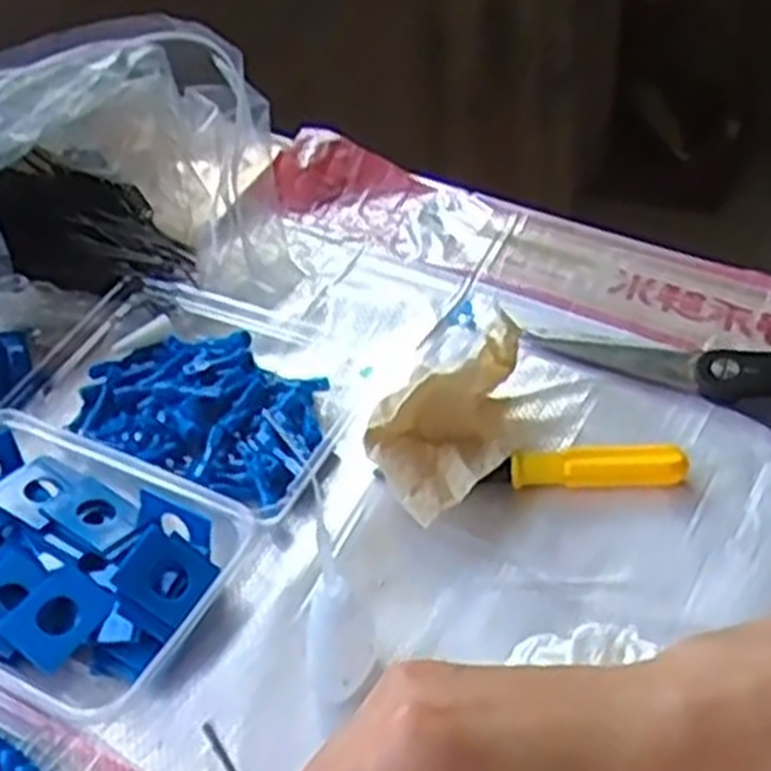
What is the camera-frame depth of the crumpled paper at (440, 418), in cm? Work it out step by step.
Edge pixels: (376, 463), (519, 329)
Actual size parallel to the image plane: about 9.2 cm
Size in the image = sqrt((519 - 376)^2 + (463 - 329)^2) = 196 px
Focal length: about 1010 px
Distance = focal length * actual size / size in the image = 1010 * 9.2 / 196 = 47.4 cm
